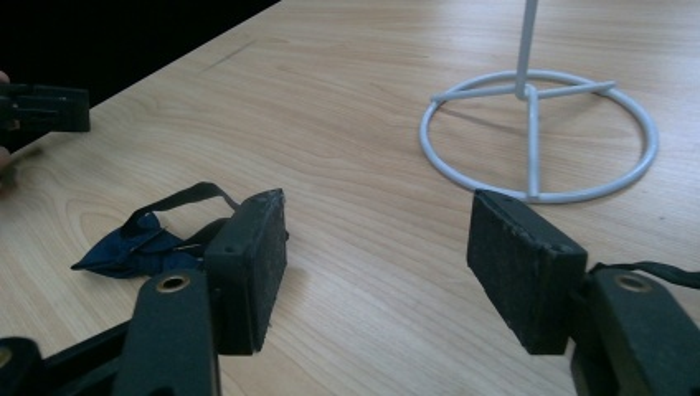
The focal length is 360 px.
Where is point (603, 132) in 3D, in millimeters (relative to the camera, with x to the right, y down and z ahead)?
(157, -40, 219)

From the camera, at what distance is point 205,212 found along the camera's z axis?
0.772 ft

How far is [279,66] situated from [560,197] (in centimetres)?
29.5

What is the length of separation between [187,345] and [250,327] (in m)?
0.019

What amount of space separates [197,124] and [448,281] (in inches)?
10.23

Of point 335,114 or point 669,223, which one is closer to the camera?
point 669,223

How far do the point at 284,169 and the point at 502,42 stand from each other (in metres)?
0.230

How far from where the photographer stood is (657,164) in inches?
7.67

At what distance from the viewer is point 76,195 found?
0.912 feet

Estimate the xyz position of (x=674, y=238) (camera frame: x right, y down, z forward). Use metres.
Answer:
(0.150, 0.019, 0.164)

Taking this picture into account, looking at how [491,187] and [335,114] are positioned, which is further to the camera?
[335,114]

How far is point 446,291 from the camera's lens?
16.7 cm

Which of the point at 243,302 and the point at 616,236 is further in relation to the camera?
the point at 616,236

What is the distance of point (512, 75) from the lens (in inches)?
10.81

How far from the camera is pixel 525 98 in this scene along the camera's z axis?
0.213m

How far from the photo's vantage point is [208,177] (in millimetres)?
263

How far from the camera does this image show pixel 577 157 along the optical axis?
0.687 feet

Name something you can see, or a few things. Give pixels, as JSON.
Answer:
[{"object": "bow tie", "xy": [136, 240]}]
